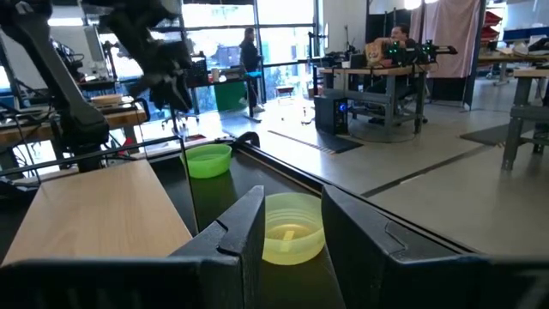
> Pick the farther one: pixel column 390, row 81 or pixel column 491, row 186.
pixel column 390, row 81
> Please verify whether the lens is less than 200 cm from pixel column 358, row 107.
No
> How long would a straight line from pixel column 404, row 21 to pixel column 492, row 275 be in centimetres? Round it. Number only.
354
